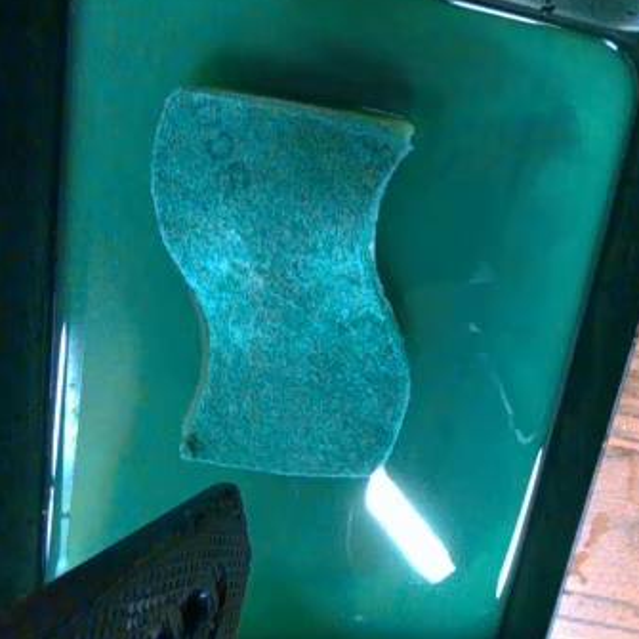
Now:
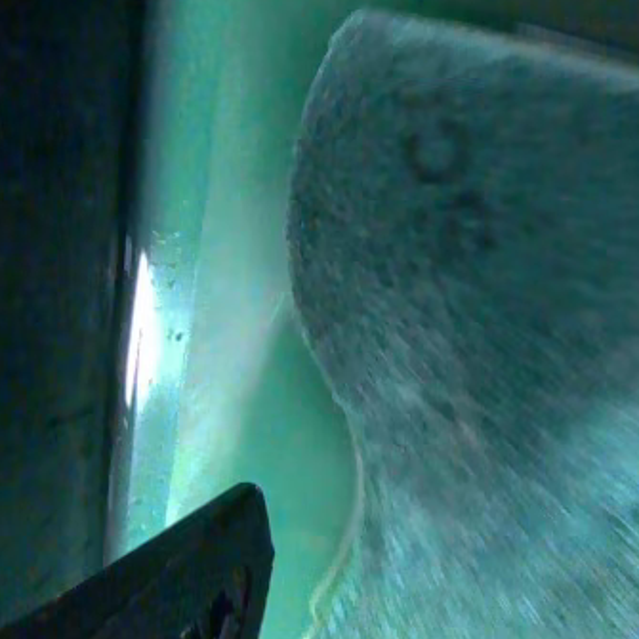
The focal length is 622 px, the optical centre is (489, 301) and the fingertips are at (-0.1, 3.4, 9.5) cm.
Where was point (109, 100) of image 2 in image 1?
[47, 134]
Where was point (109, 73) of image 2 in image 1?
[47, 123]
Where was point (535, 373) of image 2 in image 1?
[282, 244]
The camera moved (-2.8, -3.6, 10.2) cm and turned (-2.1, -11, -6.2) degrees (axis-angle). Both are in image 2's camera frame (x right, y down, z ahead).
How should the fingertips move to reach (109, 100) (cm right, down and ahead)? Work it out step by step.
In image 1: (47, 134)
Lens distortion: small
Corrected for the turn = (47, 134) rotated by (2.1, 11, 6.2) degrees = (222, 91)
Disparity in x = 222 − 109 = 113 px
Pixels from centre = 222 − 489 = -267 px
Depth = (focal length × move right − pixels from centre × move ahead) ÷ disparity = (622 × (-2.8) − (-267) × 10.2) ÷ 113 = (-1741.6 − (-2723.4)) ÷ 113 = 981.8 ÷ 113 = 8.7 cm
Right of the camera = (x − centre x) × depth ÷ focal length = (109 − 489) × 8.7 ÷ 622 = -5.3 cm
Down from the camera = (y − centre y) × depth ÷ focal length = (100 − 301) × 8.7 ÷ 622 = -2.8 cm
Offset = (right, down, depth) − fingertips = (-5.3, -2.8, 8.7) − (-0.1, 3.4, 9.5) = (-5.2, -6.2, -0.8) cm
Between the fingers? no
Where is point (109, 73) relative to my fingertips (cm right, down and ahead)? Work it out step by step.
In image 1: (47, 123)
Lens distortion: small
Corrected for the turn = (47, 123) rotated by (2.1, 11, 6.2) degrees = (223, 81)
Disparity in x = 223 − 109 = 114 px
Pixels from centre = 223 − 489 = -266 px
Depth = (focal length × move right − pixels from centre × move ahead) ÷ disparity = (622 × (-2.8) − (-266) × 10.2) ÷ 114 = (-1741.6 − (-2713.2)) ÷ 114 = 971.6 ÷ 114 = 8.5 cm
Right of the camera = (x − centre x) × depth ÷ focal length = (109 − 489) × 8.5 ÷ 622 = -5.2 cm
Down from the camera = (y − centre y) × depth ÷ focal length = (73 − 301) × 8.5 ÷ 622 = -3.1 cm
Offset = (right, down, depth) − fingertips = (-5.2, -3.1, 8.5) − (-0.1, 3.4, 9.5) = (-5.1, -6.5, -1.0) cm
Between the fingers? no
